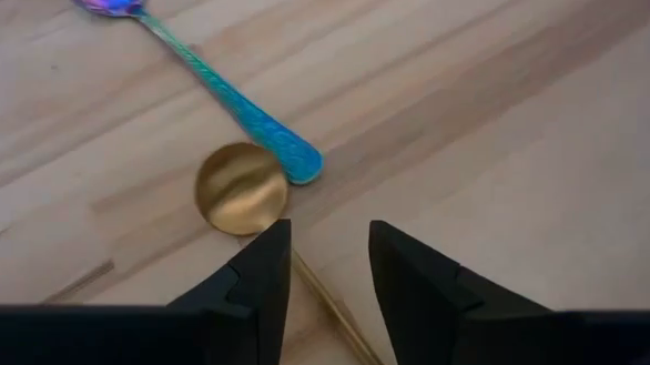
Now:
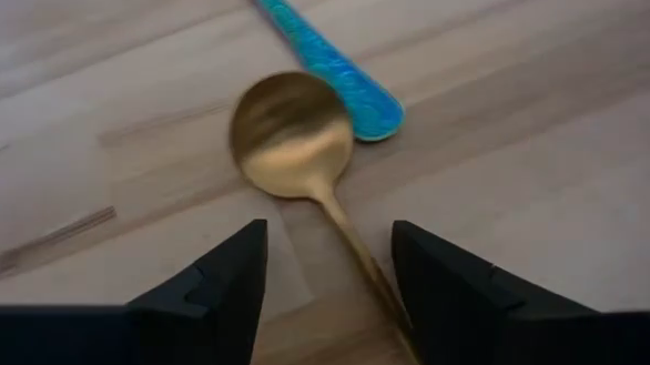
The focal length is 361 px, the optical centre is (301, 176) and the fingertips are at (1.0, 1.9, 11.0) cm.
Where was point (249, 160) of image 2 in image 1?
[213, 213]
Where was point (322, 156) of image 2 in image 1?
[267, 201]
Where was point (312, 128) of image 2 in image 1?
[257, 182]
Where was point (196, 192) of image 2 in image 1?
[175, 239]
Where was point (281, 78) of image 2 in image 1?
[228, 149]
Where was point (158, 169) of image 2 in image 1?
[142, 226]
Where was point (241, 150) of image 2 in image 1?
[205, 205]
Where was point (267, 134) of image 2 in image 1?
[223, 191]
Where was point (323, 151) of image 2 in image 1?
[267, 197]
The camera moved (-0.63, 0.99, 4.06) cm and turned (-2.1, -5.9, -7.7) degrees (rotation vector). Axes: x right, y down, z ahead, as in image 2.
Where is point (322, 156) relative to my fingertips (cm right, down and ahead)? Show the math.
Same point in image 1: (267, 201)
Lens distortion: small
With the camera's turn undone = (267, 201) rotated by (2.1, 5.9, 7.7) degrees = (302, 185)
Shift in y = 185 - 156 = 29 px
Pixels from centre = 185 - 176 = 9 px
Depth = (focal length * move down - pixels from centre * move ahead) / shift = (361 * 0.99 - 9 * 4.06) / 29 = (357.39 - 36.54) / 29 = 320.85 / 29 = 11.1 cm
Right of the camera = (x - centre x) * depth / focal length = (322 - 301) * 11.1 / 361 = 0.6 cm
Down from the camera = (y - centre y) * depth / focal length = (156 - 176) * 11.1 / 361 = -0.6 cm
From the fingertips = (right, down, depth) - fingertips = (0.6, -0.6, 11.1) - (1.0, 1.9, 11.0) = (-0.4, -2.5, 0.1) cm
Would closing now pinch that exact spot? no
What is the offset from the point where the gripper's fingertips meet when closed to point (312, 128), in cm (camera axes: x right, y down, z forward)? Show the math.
Same point in image 1: (257, 182)
Lens distortion: small
With the camera's turn undone = (257, 182) rotated by (2.1, 5.9, 7.7) degrees = (295, 165)
Shift in y = 165 - 128 = 37 px
Pixels from centre = 165 - 176 = -11 px
Depth = (focal length * move down - pixels from centre * move ahead) / shift = (361 * 0.99 - (-11) * 4.06) / 37 = (357.39 - (-44.66)) / 37 = 402.05 / 37 = 10.9 cm
Right of the camera = (x - centre x) * depth / focal length = (312 - 301) * 10.9 / 361 = 0.3 cm
Down from the camera = (y - centre y) * depth / focal length = (128 - 176) * 10.9 / 361 = -1.4 cm
From the fingertips = (right, down, depth) - fingertips = (0.3, -1.4, 10.9) - (1.0, 1.9, 11.0) = (-0.7, -3.3, -0.1) cm
Would closing now pinch that exact spot? no
